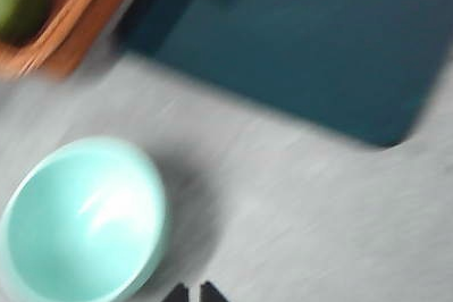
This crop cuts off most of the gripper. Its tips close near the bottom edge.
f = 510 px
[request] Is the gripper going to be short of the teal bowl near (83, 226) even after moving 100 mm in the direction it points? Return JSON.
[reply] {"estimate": true}
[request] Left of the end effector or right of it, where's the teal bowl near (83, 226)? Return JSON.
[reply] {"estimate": "left"}
